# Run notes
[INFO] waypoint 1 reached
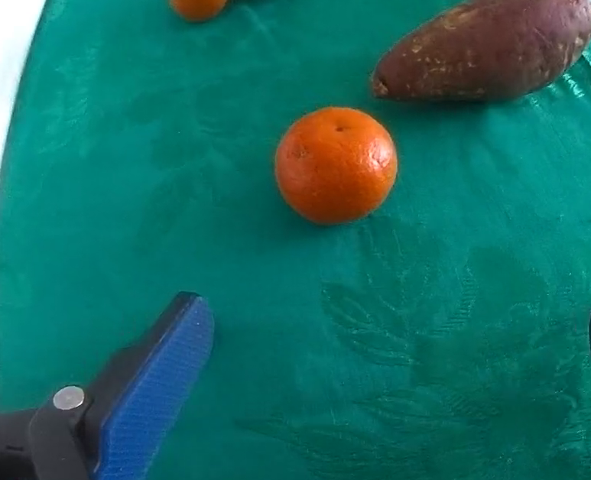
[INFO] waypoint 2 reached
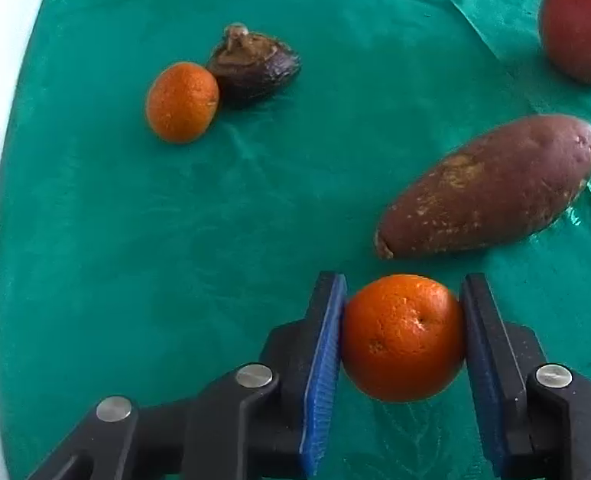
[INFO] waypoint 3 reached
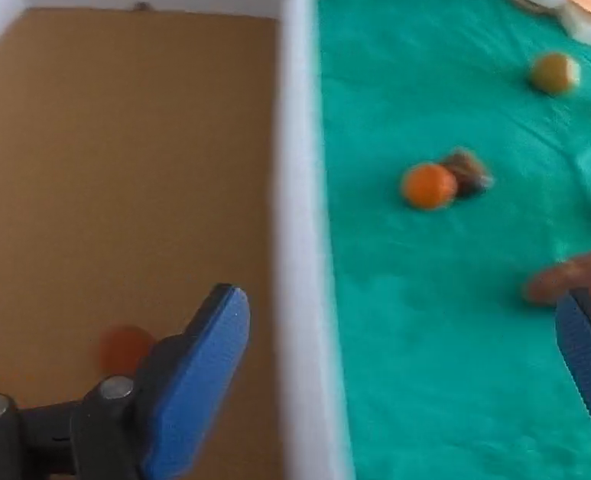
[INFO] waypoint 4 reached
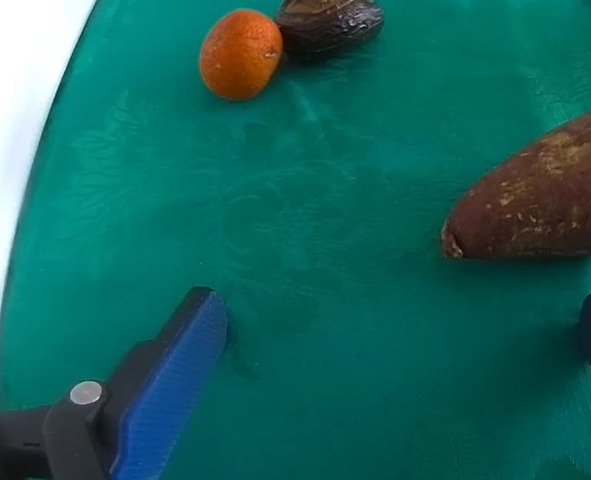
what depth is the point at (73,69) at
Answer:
Depth: 7.9 inches.
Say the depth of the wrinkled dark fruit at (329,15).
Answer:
The depth is 5.8 inches.
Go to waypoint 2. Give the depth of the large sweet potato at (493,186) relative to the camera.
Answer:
About 5.4 inches from the camera.
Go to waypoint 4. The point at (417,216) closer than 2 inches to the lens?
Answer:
no
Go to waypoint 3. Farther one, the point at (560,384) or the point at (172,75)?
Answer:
The more distant is the point at (172,75).
